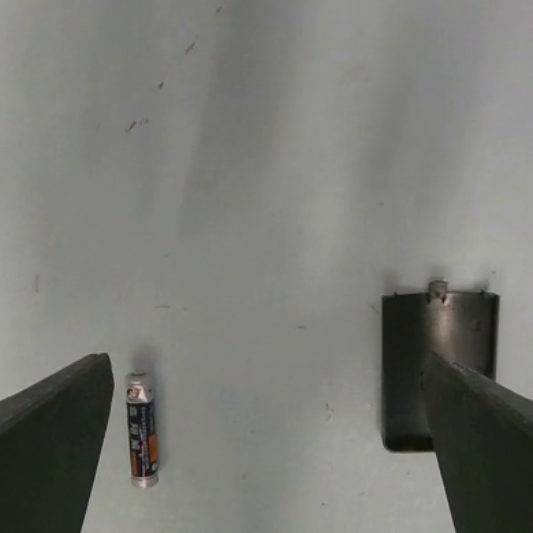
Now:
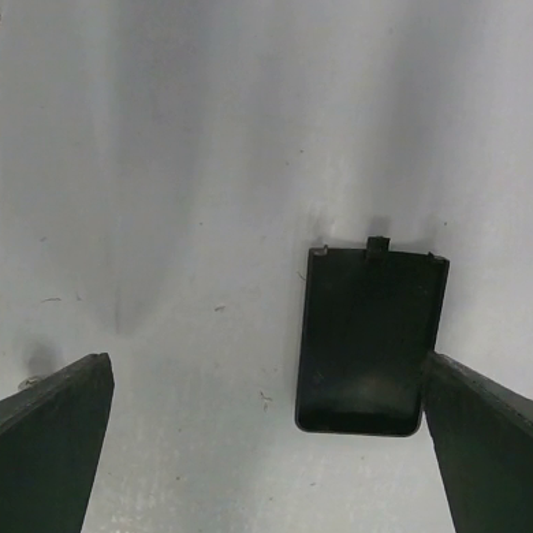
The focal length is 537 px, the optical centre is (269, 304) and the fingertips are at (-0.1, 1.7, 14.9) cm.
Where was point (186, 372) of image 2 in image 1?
[265, 380]
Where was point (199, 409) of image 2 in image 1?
[271, 414]
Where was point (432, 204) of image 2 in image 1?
[482, 256]
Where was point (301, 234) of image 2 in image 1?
[374, 280]
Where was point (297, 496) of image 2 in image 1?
[346, 504]
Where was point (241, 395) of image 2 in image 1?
[309, 405]
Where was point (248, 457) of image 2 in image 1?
[307, 462]
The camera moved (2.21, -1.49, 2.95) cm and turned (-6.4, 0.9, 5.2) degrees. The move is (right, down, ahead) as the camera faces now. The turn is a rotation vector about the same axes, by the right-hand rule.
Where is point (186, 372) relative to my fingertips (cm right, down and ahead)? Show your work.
Same point in image 1: (265, 380)
Lens distortion: small
With the camera's turn undone = (265, 380) rotated by (6.4, -0.9, -5.2) degrees = (261, 320)
Disparity in x = 261 − 186 = 75 px
Pixels from centre = 261 − 269 = -8 px
Depth = (focal length × move right − pixels from centre × move ahead) ÷ disparity = (537 × 2.21 − (-8) × 2.95) ÷ 75 = (1186.77 − (-23.6)) ÷ 75 = 1210.37 ÷ 75 = 16.1 cm
Right of the camera = (x − centre x) × depth ÷ focal length = (186 − 269) × 16.1 ÷ 537 = -2.5 cm
Down from the camera = (y − centre y) × depth ÷ focal length = (372 − 304) × 16.1 ÷ 537 = 2.0 cm
Offset = (right, down, depth) − fingertips = (-2.5, 2.0, 16.1) − (-0.1, 1.7, 14.9) = (-2.4, 0.3, 1.2) cm
Is that point where the fingertips would close? maybe
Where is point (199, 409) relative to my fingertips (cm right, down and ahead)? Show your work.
Same point in image 1: (271, 414)
Lens distortion: small
With the camera's turn undone = (271, 414) rotated by (6.4, -0.9, -5.2) degrees = (270, 352)
Disparity in x = 270 − 199 = 71 px
Pixels from centre = 270 − 269 = 1 px
Depth = (focal length × move right − pixels from centre × move ahead) ÷ disparity = (537 × 2.21 − 1 × 2.95) ÷ 71 = (1186.77 − 2.95) ÷ 71 = 1183.82 ÷ 71 = 16.7 cm
Right of the camera = (x − centre x) × depth ÷ focal length = (199 − 269) × 16.7 ÷ 537 = -2.2 cm
Down from the camera = (y − centre y) × depth ÷ focal length = (409 − 304) × 16.7 ÷ 537 = 3.3 cm
Offset = (right, down, depth) − fingertips = (-2.2, 3.3, 16.7) − (-0.1, 1.7, 14.9) = (-2.1, 1.6, 1.8) cm
Is that point where the fingertips would close? no
